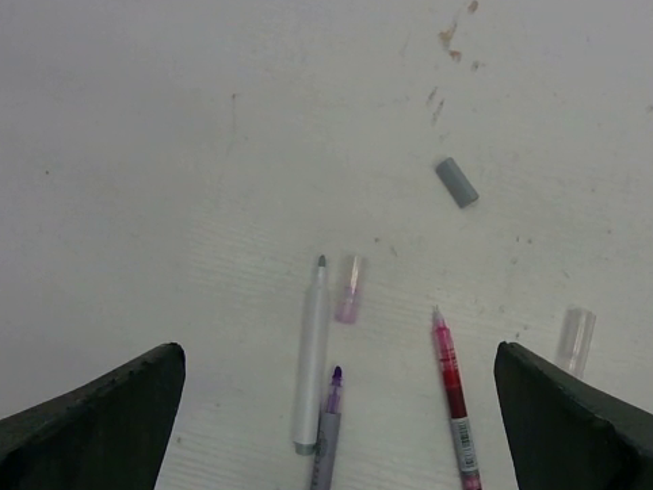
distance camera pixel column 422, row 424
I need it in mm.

Its depth is about 295 millimeters.

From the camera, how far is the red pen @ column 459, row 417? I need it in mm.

About 292 millimeters.

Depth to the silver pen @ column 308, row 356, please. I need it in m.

It's roughly 0.298 meters from the lens.

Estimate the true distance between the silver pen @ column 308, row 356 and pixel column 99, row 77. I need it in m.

They're about 0.209 meters apart.

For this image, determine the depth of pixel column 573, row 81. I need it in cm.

33.4 centimeters or so.

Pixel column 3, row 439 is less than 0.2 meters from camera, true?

Yes.

